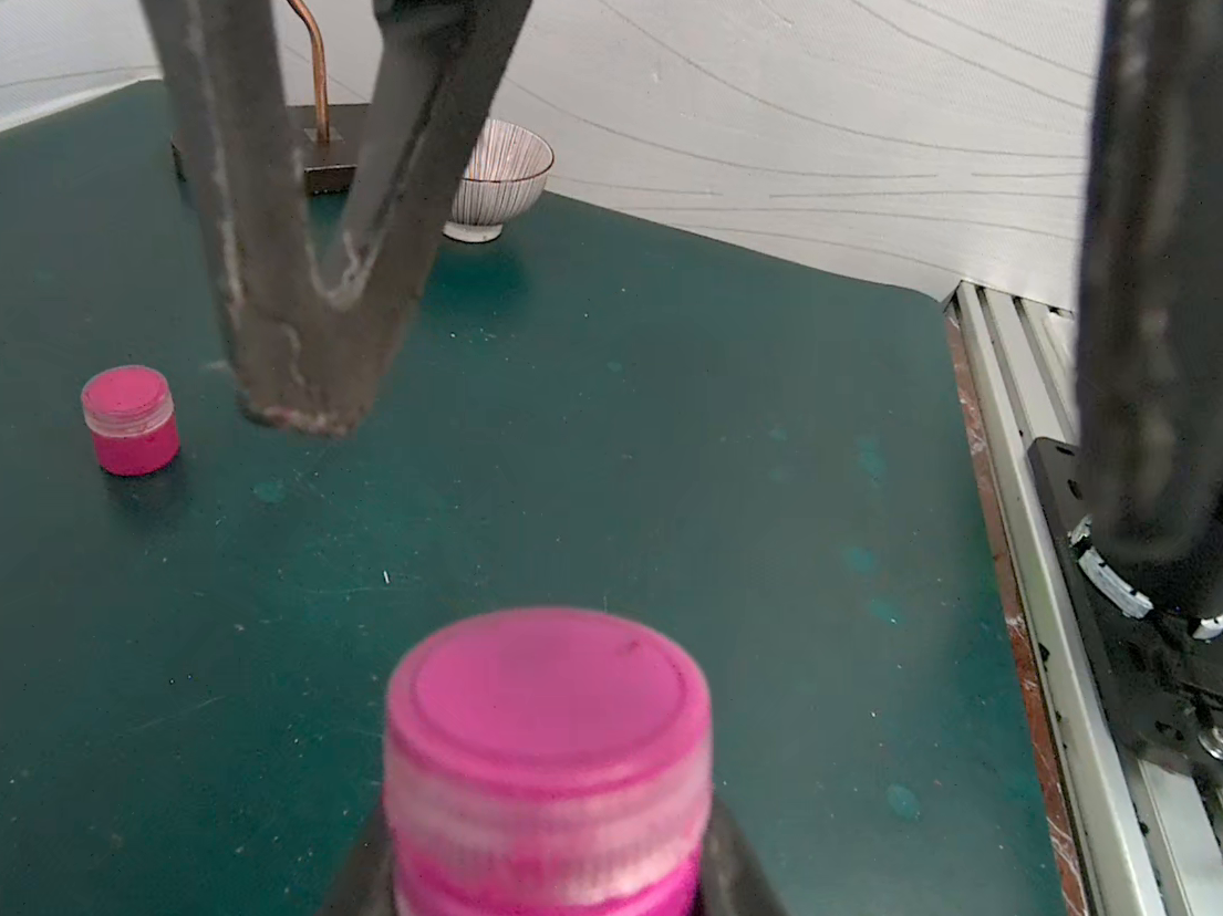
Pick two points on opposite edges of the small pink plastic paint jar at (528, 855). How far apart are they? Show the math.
Real span ≈ 2.9 cm
Opposite edges: (394, 855), (700, 855)
Span in pixels = 700 - 394 = 306 px
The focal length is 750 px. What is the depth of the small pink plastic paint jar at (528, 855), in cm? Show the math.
Distance from the camera = focal length · real span / span in pixels = 750 · 2.9 / 306 = 7.1 cm
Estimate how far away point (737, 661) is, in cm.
30.5
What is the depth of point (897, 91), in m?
0.561
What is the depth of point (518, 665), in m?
0.079
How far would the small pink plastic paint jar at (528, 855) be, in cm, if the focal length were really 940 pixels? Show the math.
Distance from the camera = focal length · real span / span in pixels = 940 · 2.9 / 306 = 8.9 cm
